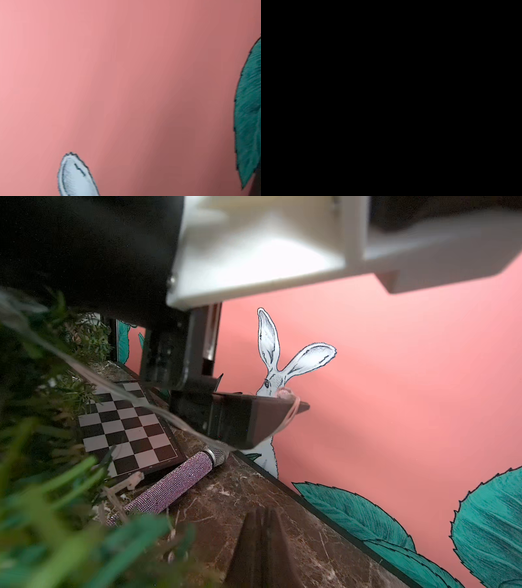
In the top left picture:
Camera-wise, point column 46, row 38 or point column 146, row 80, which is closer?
Point column 46, row 38 is in front.

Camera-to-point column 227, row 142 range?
I'd say 420 millimetres.

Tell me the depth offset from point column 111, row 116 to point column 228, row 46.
Something like 70 millimetres.

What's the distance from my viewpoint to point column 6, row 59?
Maybe 287 millimetres.

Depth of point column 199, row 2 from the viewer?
About 387 millimetres from the camera.

